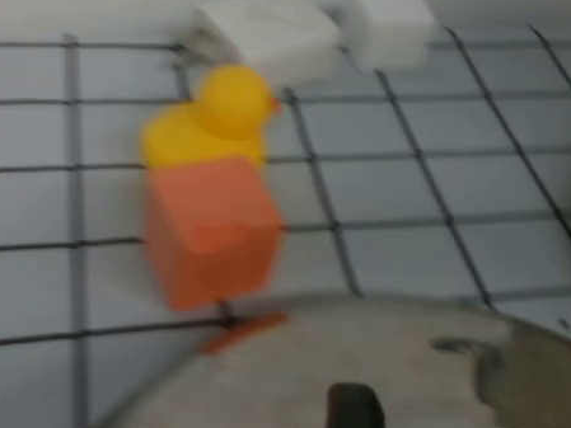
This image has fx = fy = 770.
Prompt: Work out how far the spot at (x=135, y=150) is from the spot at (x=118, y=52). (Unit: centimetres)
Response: 8.0 cm

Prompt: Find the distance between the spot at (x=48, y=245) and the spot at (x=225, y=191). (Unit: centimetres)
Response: 7.5 cm

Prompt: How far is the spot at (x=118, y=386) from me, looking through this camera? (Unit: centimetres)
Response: 25.4 cm

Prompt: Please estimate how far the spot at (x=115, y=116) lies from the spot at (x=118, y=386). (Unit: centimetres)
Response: 15.2 cm

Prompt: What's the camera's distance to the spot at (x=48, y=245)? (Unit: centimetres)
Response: 29.6 cm

